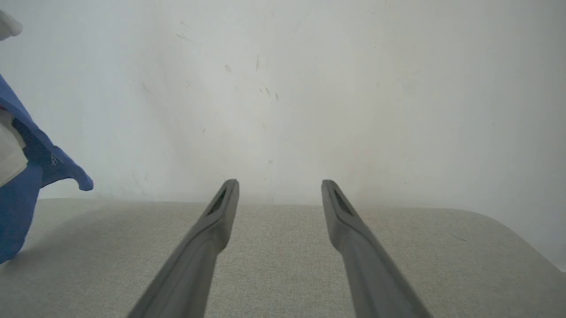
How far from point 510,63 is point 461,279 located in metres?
0.403

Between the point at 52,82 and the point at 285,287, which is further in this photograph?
the point at 52,82

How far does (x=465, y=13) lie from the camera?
35.8 centimetres

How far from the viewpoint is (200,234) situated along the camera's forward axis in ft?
0.257

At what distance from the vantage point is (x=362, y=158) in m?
0.489

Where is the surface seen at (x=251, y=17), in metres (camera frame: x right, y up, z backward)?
(-0.056, 0.265, -0.401)

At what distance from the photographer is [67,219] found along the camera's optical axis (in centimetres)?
40.9

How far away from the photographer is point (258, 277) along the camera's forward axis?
267 millimetres

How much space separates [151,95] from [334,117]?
1.346 ft

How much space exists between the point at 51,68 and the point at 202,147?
0.407 m

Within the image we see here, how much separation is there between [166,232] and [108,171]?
1.283ft

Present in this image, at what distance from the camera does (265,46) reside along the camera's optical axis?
16.47 inches

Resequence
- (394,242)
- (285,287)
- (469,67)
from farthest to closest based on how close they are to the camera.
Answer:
(469,67) → (394,242) → (285,287)

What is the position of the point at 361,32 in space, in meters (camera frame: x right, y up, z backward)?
(0.144, 0.231, -0.390)

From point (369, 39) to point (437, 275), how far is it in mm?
388

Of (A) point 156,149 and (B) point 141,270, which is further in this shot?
(A) point 156,149

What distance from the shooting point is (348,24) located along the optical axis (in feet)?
1.272

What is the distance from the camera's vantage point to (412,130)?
0.451 metres

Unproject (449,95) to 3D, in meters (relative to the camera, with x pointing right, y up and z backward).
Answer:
(0.328, 0.125, -0.414)

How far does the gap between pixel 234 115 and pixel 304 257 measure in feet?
1.074

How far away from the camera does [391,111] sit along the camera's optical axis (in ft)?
1.445

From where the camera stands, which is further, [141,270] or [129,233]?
[129,233]

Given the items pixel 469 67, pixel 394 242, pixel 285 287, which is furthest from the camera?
pixel 469 67
